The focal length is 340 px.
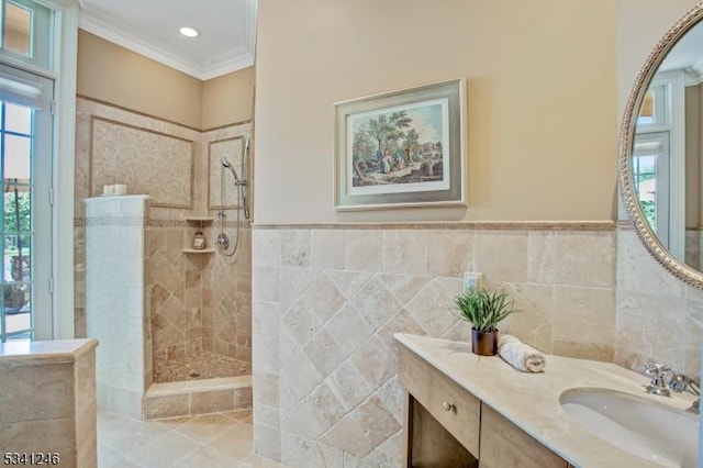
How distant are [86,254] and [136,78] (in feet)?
5.14

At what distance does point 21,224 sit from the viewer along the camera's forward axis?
7.91ft

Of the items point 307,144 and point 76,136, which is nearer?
point 307,144

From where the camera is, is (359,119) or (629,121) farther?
(359,119)

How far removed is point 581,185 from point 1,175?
3417 millimetres

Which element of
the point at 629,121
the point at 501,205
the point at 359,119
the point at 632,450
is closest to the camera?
the point at 632,450

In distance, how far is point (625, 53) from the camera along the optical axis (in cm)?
124

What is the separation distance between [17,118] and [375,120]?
2535mm

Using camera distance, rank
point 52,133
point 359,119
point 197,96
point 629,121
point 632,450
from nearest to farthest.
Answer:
1. point 632,450
2. point 629,121
3. point 359,119
4. point 52,133
5. point 197,96

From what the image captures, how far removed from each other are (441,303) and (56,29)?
10.8 ft

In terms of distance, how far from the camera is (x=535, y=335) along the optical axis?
1.40m

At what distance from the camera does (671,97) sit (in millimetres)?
1072

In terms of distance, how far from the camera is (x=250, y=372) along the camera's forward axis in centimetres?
296

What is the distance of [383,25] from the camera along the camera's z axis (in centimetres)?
173

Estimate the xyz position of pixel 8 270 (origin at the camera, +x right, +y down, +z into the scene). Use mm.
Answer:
(-2341, 251, 2352)

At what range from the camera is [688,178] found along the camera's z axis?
1.02 m

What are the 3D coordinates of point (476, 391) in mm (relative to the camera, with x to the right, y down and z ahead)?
(369, 466, 1020)

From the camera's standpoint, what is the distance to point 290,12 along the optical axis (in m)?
2.01

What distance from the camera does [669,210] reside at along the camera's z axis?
1.06 meters

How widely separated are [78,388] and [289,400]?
1.01 metres

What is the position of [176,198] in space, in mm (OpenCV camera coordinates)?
(-1657, -338, 3262)

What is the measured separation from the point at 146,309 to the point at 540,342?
8.71 feet

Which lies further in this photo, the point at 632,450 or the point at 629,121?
the point at 629,121
